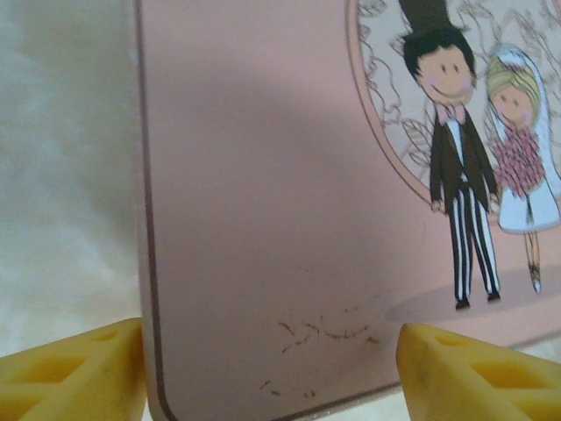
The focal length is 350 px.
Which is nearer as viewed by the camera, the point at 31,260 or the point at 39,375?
the point at 39,375

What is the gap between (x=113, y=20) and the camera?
0.158m

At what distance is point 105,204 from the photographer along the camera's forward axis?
5.92 inches

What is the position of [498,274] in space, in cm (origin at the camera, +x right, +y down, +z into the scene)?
(7.7, 2.1, 11.8)

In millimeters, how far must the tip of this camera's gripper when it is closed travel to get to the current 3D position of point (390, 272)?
39

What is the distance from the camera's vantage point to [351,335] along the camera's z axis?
0.098 metres

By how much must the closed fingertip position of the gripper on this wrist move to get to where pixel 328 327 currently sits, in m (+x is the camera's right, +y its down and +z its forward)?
(0.014, -0.003, 0.002)

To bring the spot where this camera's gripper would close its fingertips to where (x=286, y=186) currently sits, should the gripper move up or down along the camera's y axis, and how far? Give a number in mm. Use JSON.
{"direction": "up", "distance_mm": 42}

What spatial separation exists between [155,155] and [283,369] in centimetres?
6.4

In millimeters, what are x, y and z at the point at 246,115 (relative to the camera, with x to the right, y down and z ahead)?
(-8, -27, 94)

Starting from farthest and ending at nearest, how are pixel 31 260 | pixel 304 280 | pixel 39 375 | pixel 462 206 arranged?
pixel 31 260, pixel 462 206, pixel 304 280, pixel 39 375

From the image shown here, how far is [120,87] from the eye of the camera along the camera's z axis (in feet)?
0.514

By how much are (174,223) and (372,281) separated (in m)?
0.058

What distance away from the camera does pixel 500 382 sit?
2.83 inches

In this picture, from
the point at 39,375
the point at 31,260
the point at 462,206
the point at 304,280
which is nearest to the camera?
the point at 39,375

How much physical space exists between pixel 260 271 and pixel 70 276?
98 millimetres

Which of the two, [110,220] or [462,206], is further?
[110,220]

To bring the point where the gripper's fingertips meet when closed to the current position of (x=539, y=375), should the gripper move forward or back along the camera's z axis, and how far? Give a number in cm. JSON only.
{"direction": "back", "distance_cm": 2.9}

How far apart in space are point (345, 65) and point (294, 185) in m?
0.043

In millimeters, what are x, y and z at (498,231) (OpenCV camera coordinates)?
(78, 6, 120)

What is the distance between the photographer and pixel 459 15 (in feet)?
0.404

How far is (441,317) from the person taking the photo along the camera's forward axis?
0.109 m

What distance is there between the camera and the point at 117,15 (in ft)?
0.520

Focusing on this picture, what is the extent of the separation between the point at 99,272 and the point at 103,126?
6.4 cm

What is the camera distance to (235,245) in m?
0.089

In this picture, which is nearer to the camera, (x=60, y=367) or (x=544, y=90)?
(x=60, y=367)

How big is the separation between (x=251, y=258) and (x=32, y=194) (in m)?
0.108
